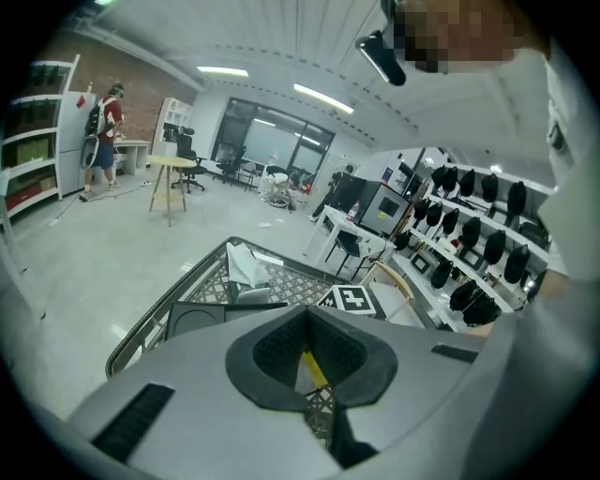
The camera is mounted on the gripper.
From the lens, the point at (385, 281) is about 2.1 m away.
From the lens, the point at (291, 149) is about 3.9 m away.
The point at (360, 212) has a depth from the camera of 1.3 m.
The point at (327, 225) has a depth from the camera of 3.4 m.
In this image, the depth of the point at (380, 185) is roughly 1.2 m.
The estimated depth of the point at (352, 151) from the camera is 3.8 m.
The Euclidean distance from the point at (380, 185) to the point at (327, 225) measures 2.2 m.
